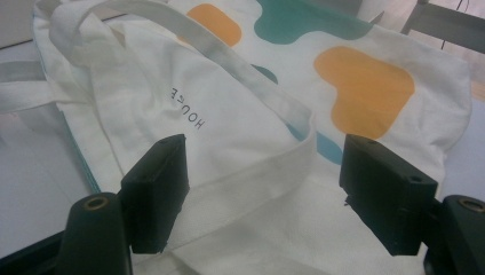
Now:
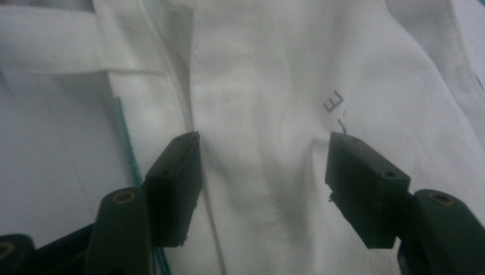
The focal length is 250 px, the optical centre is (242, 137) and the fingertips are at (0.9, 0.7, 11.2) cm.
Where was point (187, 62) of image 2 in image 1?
[92, 91]
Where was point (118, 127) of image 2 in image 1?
[70, 144]
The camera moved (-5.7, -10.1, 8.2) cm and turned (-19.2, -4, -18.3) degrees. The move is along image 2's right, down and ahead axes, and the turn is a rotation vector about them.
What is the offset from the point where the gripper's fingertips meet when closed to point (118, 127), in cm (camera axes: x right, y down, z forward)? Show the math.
Match in image 1: (70, 144)
Lens distortion: small
With the camera's turn undone = (70, 144) rotated by (19.2, 4, 18.3) degrees = (102, 5)
Shift in y = 5 - 127 = -122 px
Pixels from centre = 5 - 137 = -132 px
Depth = (focal length × move down - pixels from centre × move ahead) / shift = (250 × (-10.1) - (-132) × 8.2) / (-122) = (-2525 - (-1082.4)) / (-122) = -1442.6 / (-122) = 11.8 cm
Right of the camera = (x - centre x) × depth / focal length = (118 - 242) × 11.8 / 250 = -5.9 cm
Down from the camera = (y - centre y) × depth / focal length = (127 - 137) × 11.8 / 250 = -0.5 cm
Offset = (right, down, depth) - fingertips = (-5.9, -0.5, 11.8) - (0.9, 0.7, 11.2) = (-6.8, -1.2, 0.6) cm
Between the fingers? no
